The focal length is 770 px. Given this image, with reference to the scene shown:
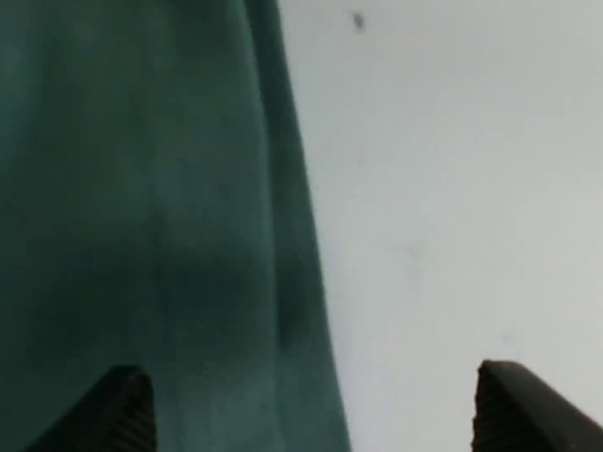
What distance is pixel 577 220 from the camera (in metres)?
0.162

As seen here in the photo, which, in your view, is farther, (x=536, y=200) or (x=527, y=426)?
(x=536, y=200)

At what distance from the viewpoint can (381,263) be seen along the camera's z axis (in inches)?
6.43

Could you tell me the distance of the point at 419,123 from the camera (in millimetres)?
162

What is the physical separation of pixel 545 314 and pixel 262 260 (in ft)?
0.197

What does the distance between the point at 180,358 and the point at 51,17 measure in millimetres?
77

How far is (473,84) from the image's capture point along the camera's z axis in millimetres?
162

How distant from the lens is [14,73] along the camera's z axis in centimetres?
16.1

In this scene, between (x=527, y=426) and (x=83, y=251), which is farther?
(x=83, y=251)

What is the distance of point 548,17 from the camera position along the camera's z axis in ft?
0.529

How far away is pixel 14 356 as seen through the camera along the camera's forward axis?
0.540 feet

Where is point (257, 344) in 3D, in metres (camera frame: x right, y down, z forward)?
(-0.009, 0.025, 0.165)

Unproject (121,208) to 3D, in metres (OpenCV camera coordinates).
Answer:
(-0.038, -0.004, 0.162)

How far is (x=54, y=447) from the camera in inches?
3.54

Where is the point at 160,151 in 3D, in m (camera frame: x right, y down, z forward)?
(-0.030, -0.016, 0.162)

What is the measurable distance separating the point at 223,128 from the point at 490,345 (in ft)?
0.237

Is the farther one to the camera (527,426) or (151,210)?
(151,210)

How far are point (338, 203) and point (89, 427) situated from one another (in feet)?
0.270

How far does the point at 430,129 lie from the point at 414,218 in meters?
0.019

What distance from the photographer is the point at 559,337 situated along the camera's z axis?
16.3 centimetres
